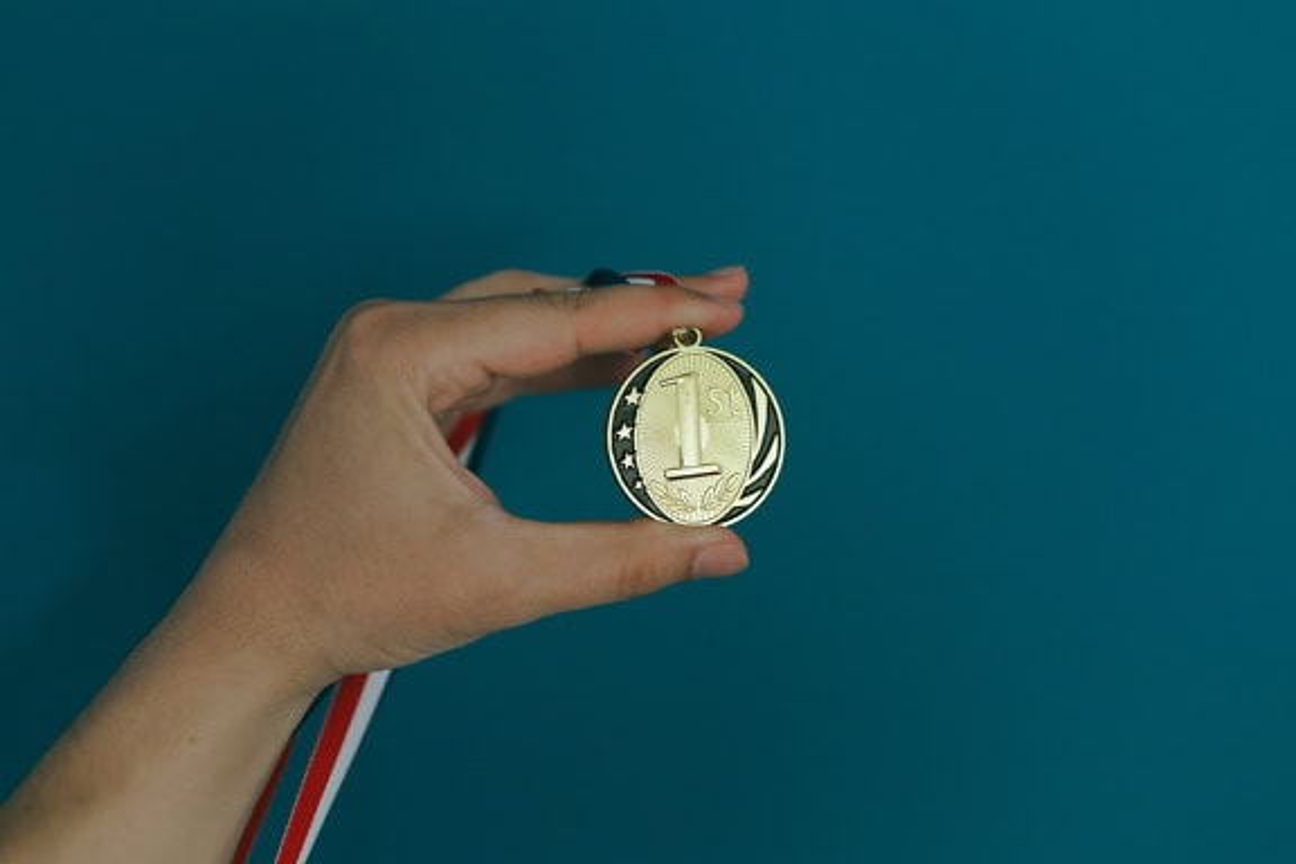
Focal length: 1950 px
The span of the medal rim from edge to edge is 5.1 cm.
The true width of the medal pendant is 4.9 cm.
